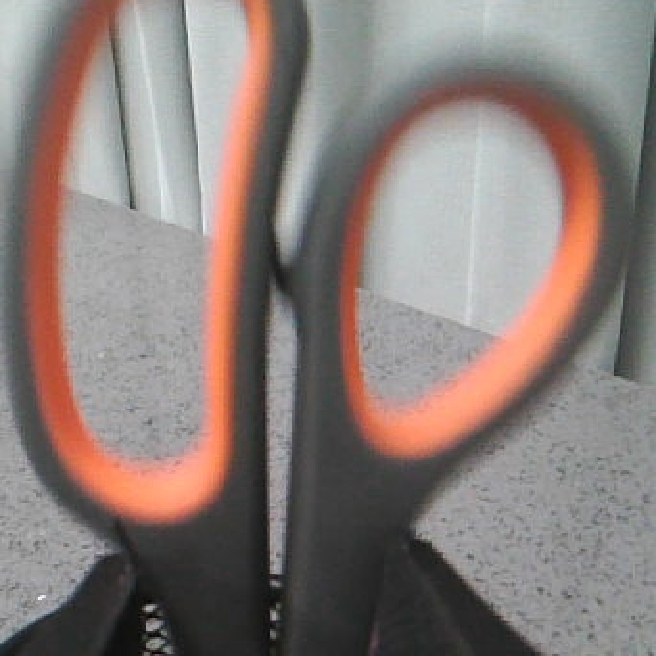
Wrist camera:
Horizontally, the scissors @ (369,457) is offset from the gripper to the right.
